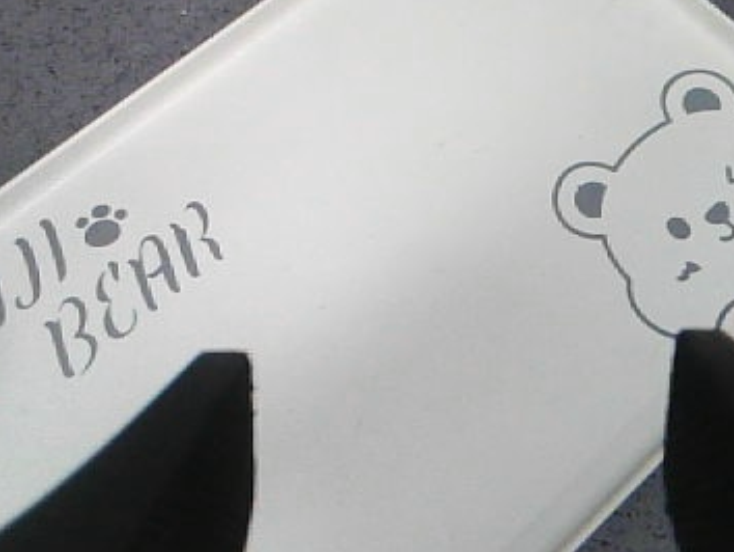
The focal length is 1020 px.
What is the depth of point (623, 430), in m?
0.392
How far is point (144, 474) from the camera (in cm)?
8.8
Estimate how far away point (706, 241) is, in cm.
42.4
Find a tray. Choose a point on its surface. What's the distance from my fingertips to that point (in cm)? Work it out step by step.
Where the fingertips would meet: pixel (451, 408), depth ≈ 12.0 cm
Tray: pixel (448, 183), depth ≈ 43.6 cm
Ahead = object depth - fingertip depth = 43.6 - 12.0 = 31.6 cm
Right of the fingertips ≈ 0.0 cm
Down from the fingertips ≈ -1.7 cm
Distance = √(ahead² + right² + down²) = √(31.6² + 0.0² + (-1.7)²) = 31.6 cm
